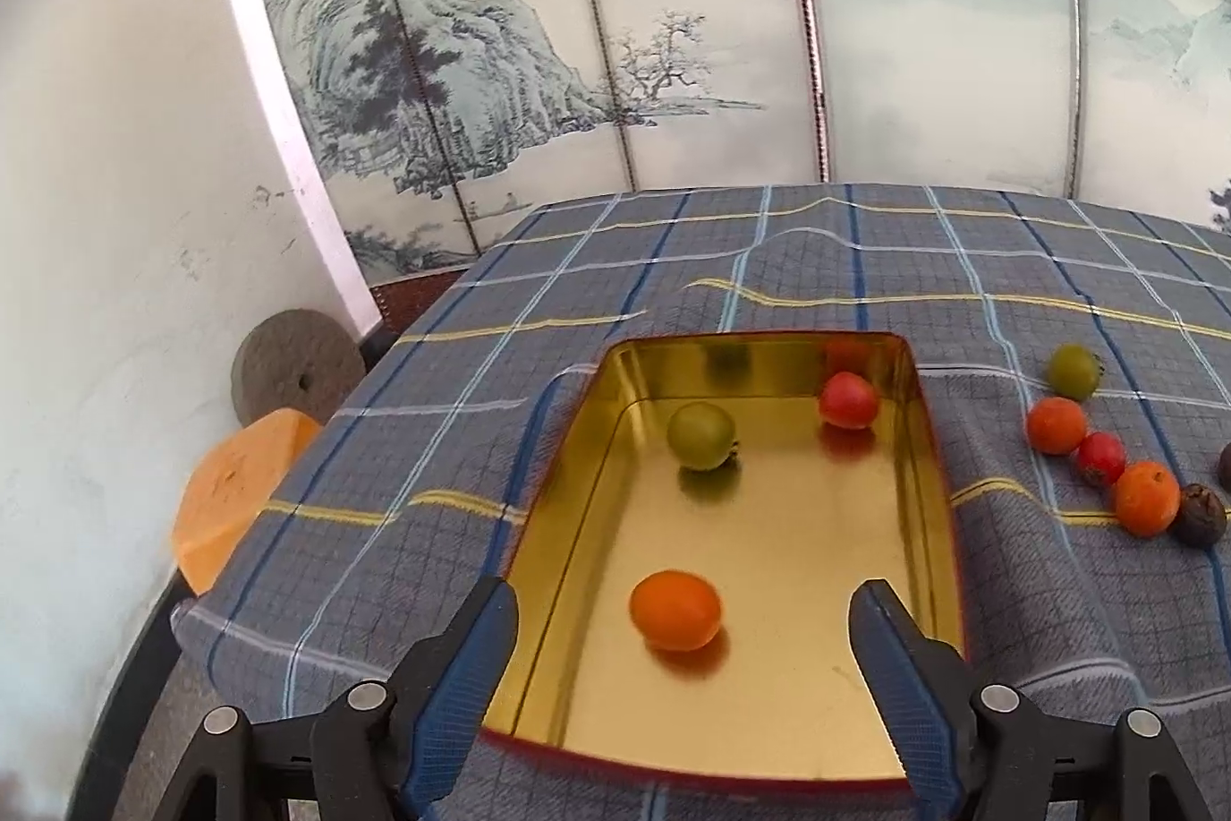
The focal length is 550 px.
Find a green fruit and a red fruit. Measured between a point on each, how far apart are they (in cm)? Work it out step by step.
Green fruit: at (700, 427), depth ≈ 28.6 cm
Red fruit: at (849, 399), depth ≈ 29.8 cm
Offset in the image plane ≈ 8.5 cm
Depth offset = 29.8 − 28.6 = 1.2 cm
Straight-line distance = √(offset in the image plane² + depth offset²) = √(8.5² + 1.2²) = 8.6 cm
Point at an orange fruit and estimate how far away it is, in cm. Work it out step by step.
Position in the image: (675, 609)
Edge pixels: (630, 611), (720, 611)
Size in pixels = 720 − 630 = 90 px
Real size ≈ 3.7 cm
Depth = focal length × real size / size in pixels = 550 × 3.7 / 90 = 22.6 cm
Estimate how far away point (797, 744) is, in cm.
19.0
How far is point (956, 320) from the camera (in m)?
0.369
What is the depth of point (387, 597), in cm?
25.4
